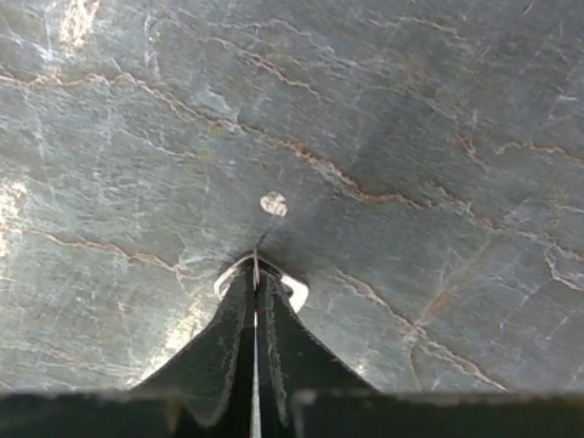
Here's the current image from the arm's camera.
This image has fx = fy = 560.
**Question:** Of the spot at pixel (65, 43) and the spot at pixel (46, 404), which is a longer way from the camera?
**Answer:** The spot at pixel (65, 43), I'd say.

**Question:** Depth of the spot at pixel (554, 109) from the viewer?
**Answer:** 126 mm.

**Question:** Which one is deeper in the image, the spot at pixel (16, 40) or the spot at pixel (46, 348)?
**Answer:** The spot at pixel (46, 348) lies farther out.

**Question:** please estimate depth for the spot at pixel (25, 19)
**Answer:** Close to 125 mm.

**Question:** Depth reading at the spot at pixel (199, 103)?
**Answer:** Around 132 mm.

